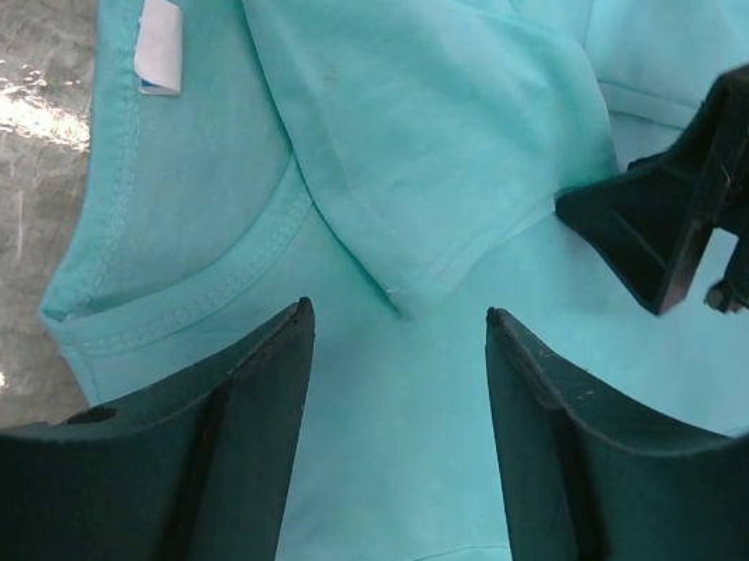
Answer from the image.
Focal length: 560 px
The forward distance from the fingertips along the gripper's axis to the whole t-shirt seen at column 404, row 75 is 0.120m.
